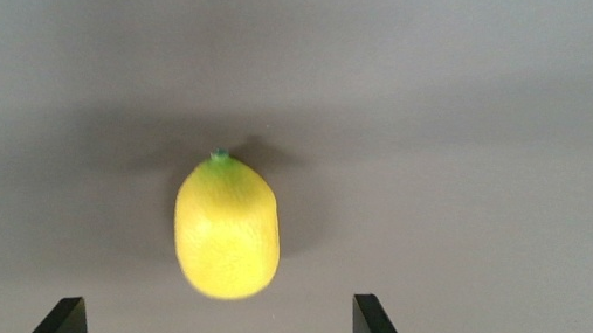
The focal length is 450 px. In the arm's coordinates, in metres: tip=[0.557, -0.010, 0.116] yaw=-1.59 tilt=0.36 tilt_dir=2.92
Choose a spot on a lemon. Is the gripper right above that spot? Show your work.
Lemon: pixel (226, 205)
Spot straight below the gripper: (246, 141)
Gap right in the image: about -0.007 m
Gap up in the image: about -0.013 m
Image right, in the arm's axes = (cos(yaw), sin(yaw)) = (cos(-1.59), sin(-1.59)) = (-0.019, -1.000)
Image up, in the arm's axes = (-sin(yaw), cos(yaw)) = (1.000, -0.019)
Move = gap right * image right + gap up * image up = -0.007 * (-0.019, -1.000) + (-0.013) * (1.000, -0.019) = (-0.013, 0.007) m
New position = tip + move = (0.557, -0.010) + (-0.013, 0.007) = (0.544, -0.003) m
Length of the move = sqrt((-0.013)^2 + 0.007^2) = 0.015 m
Lined up (within 0.02 m)? 0.015 < 0.02, so yes
